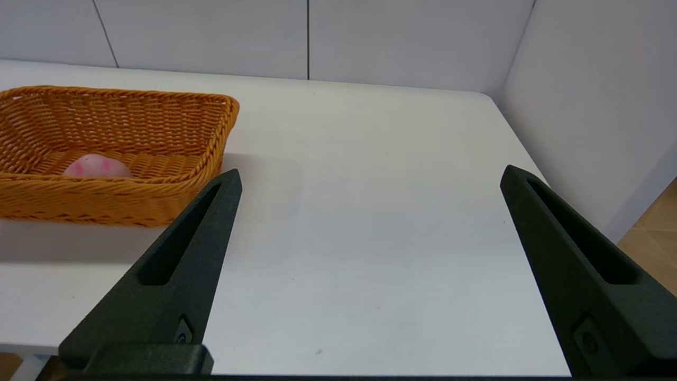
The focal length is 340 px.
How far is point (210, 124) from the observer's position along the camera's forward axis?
1.429 ft

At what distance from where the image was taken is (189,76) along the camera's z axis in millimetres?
689

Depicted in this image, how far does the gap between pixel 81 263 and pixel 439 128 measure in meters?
0.508

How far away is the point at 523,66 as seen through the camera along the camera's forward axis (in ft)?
1.985

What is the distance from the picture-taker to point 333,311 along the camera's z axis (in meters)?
0.297

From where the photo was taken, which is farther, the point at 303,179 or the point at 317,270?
the point at 303,179

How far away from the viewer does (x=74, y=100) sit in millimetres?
422

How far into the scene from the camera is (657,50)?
1.136 feet

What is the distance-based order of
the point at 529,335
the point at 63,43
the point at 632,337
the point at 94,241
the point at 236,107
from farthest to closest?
the point at 63,43
the point at 236,107
the point at 94,241
the point at 529,335
the point at 632,337

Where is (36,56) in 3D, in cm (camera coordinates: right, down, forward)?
(-62.4, -28.0, 70.1)

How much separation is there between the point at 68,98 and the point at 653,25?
66.9 cm

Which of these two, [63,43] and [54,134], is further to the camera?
[63,43]

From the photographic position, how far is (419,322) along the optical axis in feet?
0.958

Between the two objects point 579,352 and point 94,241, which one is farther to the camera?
point 94,241

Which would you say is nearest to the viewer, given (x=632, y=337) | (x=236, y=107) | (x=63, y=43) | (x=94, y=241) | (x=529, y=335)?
(x=632, y=337)

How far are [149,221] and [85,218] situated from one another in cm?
6.4

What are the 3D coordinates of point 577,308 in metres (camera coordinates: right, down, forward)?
(0.058, 0.028, 0.083)

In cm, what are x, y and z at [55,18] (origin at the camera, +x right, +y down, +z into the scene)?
(-53.8, -33.0, 64.6)

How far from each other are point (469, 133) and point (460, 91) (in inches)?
6.90

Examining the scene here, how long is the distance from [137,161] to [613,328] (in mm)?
496

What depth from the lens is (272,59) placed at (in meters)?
0.670

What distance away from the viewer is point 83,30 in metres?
0.656

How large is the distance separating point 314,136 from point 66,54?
580 millimetres
